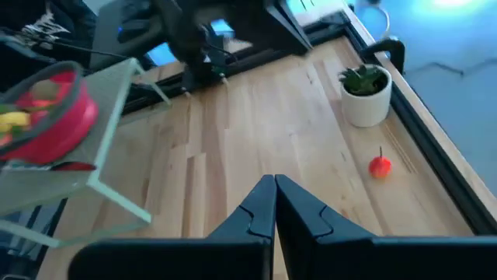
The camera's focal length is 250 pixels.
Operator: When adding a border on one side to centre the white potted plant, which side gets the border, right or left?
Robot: right
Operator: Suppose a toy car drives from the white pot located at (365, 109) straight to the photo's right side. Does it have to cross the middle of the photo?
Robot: no
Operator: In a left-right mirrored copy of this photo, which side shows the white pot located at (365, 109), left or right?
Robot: left
